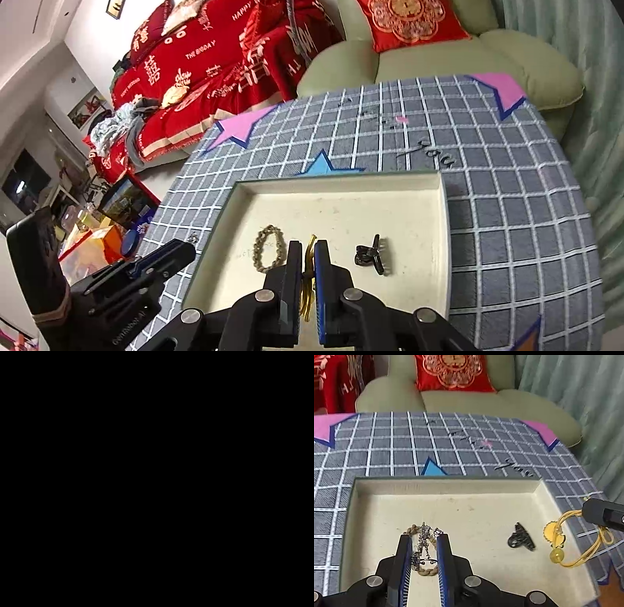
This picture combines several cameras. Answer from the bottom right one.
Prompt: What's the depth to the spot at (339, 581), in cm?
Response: Looking through the camera, the spot at (339, 581) is about 14.9 cm away.

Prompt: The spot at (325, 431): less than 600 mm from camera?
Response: yep

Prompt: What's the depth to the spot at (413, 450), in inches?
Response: The spot at (413, 450) has a depth from the camera of 14.4 in.

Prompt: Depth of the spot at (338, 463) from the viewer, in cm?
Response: From the lens, the spot at (338, 463) is about 29.7 cm away.

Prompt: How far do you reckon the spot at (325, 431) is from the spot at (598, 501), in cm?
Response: The distance of the spot at (325, 431) from the spot at (598, 501) is about 46.6 cm.

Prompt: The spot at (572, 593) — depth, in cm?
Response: The range from the camera to the spot at (572, 593) is 23.6 cm.

